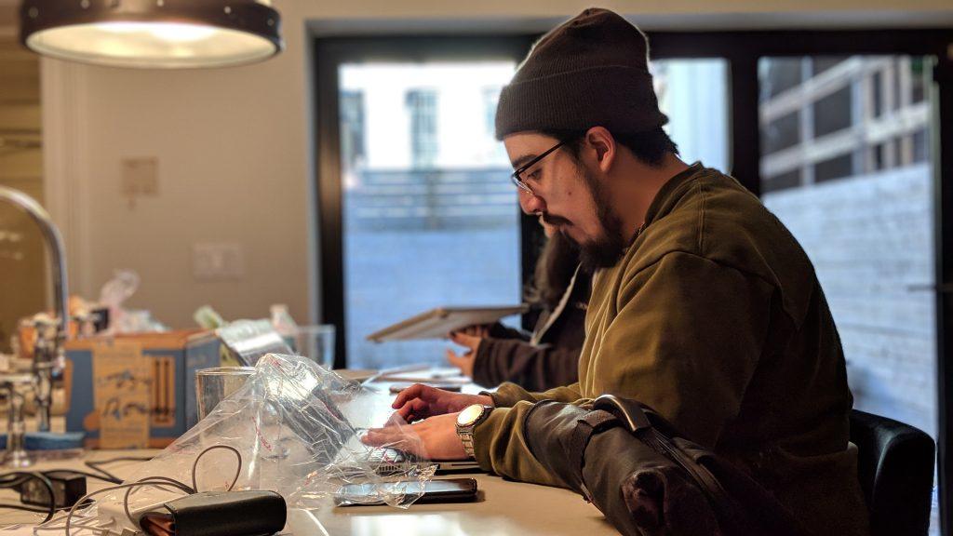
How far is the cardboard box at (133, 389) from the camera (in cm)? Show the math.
Opposite edges: (65, 364), (220, 364)
Physical size ≈ 24.5 cm
Size in the image = 220 - 65 = 155 px
Focal length ≈ 950 px
Depth = focal length * physical size / size in the image = 950 * 24.5 / 155 = 150.2 cm
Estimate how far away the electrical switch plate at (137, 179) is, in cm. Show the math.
Opposite edges: (140, 156), (140, 197)
Physical size ≈ 14.1 cm
Size in the image = 197 - 156 = 41 px
Depth = focal length * physical size / size in the image = 950 * 14.1 / 41 = 326.7 cm
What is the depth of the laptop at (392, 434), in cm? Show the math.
Opposite edges: (342, 407), (490, 403)
Physical size ≈ 17.3 cm
Size in the image = sqrt((490 - 342)^2 + (407 - 403)^2) = 148 px
Depth = focal length * physical size / size in the image = 950 * 17.3 / 148 = 111.0 cm
